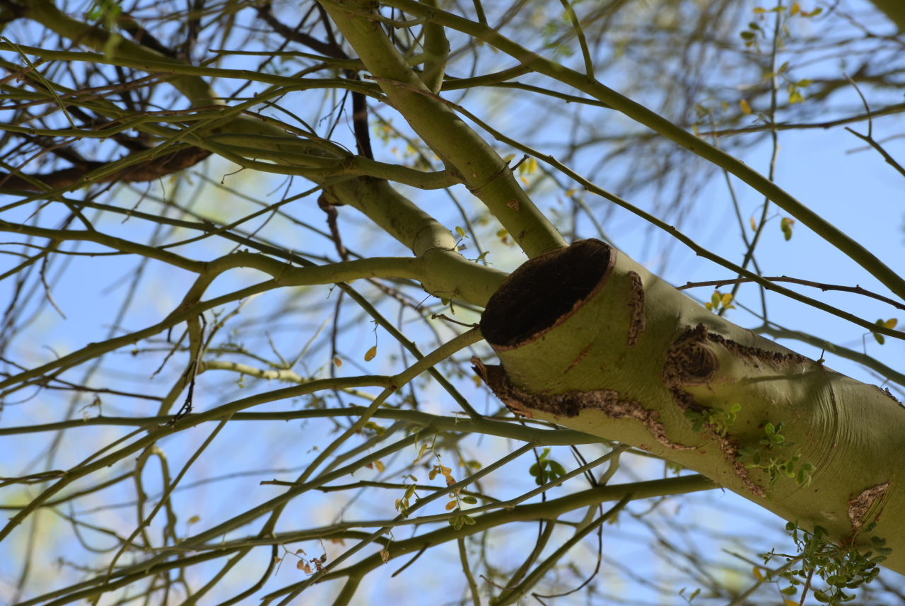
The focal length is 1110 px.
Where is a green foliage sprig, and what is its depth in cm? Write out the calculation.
Pixel: (775, 459)
Edge pixels: (745, 447), (811, 477)
Size in pixels = √((811 − 745)² + (477 − 447)²) = 72 px
Real size ≈ 4.9 cm
Distance = focal length × real size / size in pixels = 1110 × 4.9 / 72 = 75.5 cm
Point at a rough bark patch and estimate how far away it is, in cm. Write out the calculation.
Pixel: (573, 403)
Edge pixels: (475, 370), (692, 447)
Size in pixels = √((692 − 475)² + (447 − 370)²) = 230 px
Real size ≈ 15.3 cm
Distance = focal length × real size / size in pixels = 1110 × 15.3 / 230 = 73.8 cm
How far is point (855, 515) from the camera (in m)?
0.799
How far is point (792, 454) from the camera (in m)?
0.758
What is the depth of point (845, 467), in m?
0.779
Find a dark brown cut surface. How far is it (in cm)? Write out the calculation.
Pixel: (544, 292)
Edge pixels: (484, 335), (607, 246)
Size in pixels = √((607 − 484)² + (335 − 246)²) = 152 px
Real size ≈ 10.1 cm
Distance = focal length × real size / size in pixels = 1110 × 10.1 / 152 = 73.8 cm
